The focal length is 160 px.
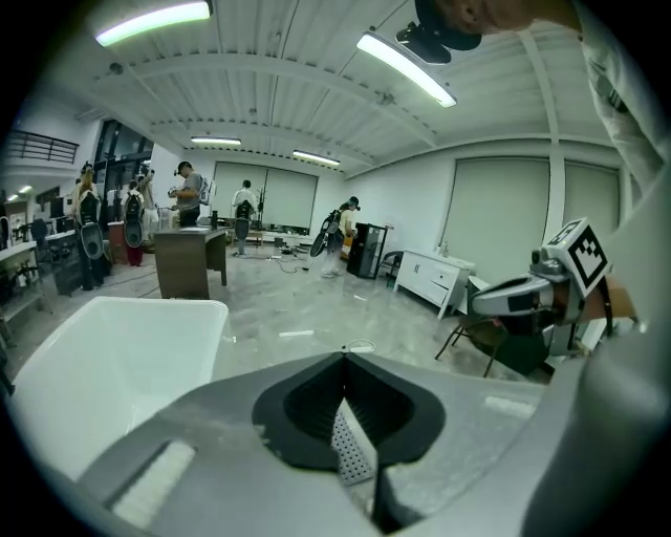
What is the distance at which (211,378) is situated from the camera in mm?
258

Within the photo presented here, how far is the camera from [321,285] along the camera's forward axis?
7.787 ft

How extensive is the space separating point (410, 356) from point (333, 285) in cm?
152.4

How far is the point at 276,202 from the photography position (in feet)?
14.389

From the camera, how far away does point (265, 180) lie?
4092 millimetres

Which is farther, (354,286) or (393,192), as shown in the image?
(393,192)

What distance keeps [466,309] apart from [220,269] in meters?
3.331

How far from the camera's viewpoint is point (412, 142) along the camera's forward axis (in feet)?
7.723

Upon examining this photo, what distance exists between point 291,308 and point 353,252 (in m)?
1.877

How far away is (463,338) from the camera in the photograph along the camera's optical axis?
56.24 inches

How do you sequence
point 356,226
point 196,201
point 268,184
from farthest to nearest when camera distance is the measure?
1. point 268,184
2. point 356,226
3. point 196,201

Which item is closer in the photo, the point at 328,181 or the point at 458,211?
the point at 458,211

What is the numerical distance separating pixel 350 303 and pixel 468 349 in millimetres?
1435

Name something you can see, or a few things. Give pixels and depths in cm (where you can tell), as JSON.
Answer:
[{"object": "white cabinet", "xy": [434, 280], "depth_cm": 192.8}, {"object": "desk", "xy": [189, 262]}]

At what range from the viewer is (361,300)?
2083 mm

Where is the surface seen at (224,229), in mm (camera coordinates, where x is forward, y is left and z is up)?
(1555, 1278, 463)

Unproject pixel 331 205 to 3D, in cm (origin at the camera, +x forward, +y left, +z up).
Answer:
(491.2, 15.6, 210.5)

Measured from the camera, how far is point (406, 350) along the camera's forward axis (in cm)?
122.4
